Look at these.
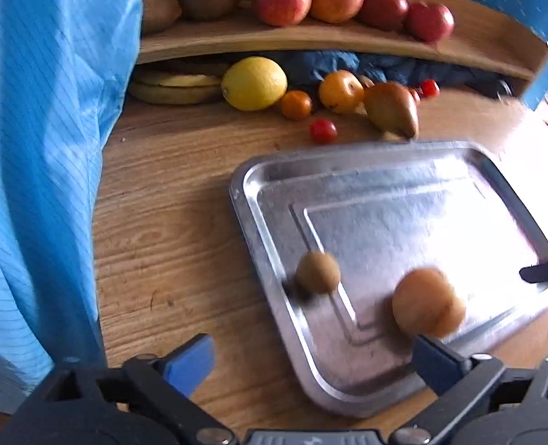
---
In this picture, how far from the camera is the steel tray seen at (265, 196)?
26.8 cm.
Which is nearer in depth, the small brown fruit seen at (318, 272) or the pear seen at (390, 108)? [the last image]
The small brown fruit.
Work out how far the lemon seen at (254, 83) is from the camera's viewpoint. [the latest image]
29.6 cm.
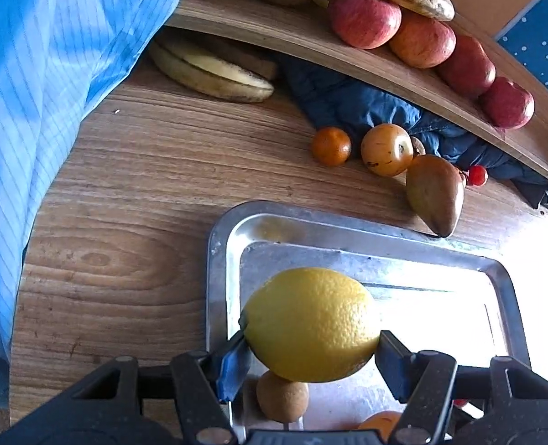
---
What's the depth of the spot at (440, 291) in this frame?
25.0 cm.
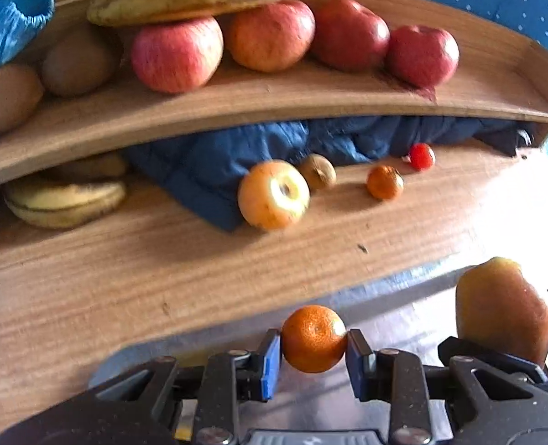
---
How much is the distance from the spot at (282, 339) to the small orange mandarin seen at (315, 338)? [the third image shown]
1.6 cm.
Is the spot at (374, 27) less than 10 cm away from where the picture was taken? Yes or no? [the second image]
No.
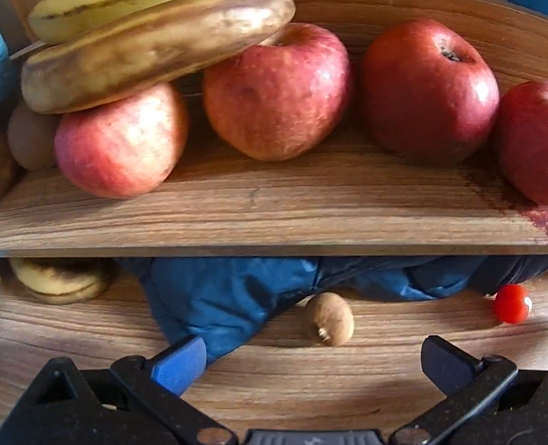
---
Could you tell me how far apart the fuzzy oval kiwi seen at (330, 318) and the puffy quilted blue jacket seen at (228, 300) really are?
5.2 cm.
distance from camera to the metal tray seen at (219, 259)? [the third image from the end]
18.1 cm.
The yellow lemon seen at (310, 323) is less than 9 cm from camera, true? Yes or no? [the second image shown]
No.
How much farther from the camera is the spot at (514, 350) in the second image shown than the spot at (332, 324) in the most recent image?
8.6 cm.
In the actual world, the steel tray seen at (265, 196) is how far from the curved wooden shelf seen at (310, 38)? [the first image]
18.7 cm.
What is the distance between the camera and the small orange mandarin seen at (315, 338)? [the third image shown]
13.7 cm.
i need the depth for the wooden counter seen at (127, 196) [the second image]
19.7 cm.
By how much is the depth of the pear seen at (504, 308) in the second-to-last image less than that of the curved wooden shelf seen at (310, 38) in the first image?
20.2 cm.
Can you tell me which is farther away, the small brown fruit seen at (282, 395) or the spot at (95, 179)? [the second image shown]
The spot at (95, 179).
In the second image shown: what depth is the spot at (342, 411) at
17.4 cm.
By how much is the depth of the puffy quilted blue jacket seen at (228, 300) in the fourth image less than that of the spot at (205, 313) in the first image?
4.3 cm.
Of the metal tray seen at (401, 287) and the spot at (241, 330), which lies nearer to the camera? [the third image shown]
The spot at (241, 330).
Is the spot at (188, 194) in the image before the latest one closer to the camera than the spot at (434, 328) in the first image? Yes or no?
No.
